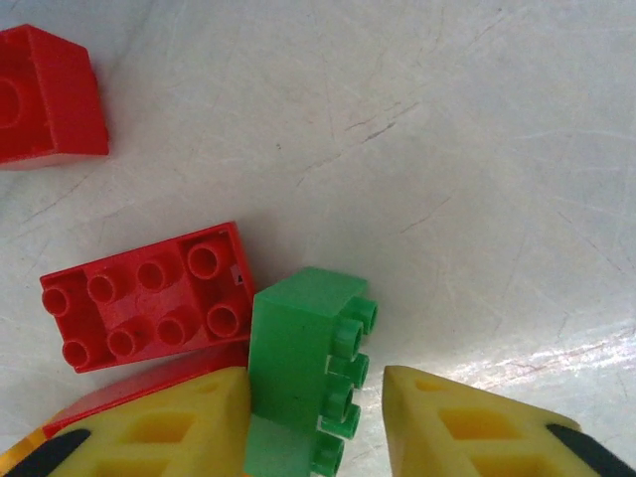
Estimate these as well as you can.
**How wide is the red brick at (149, 307) from the gripper's point of view (cm)?**
3.1

**Is the red brick at (149, 307) nearer to the camera than the green brick at (298, 358), or the other way round?**
green brick

**How much is the distance from the red brick at (149, 307) to the green brick at (298, 358) (cm)?**
5.0

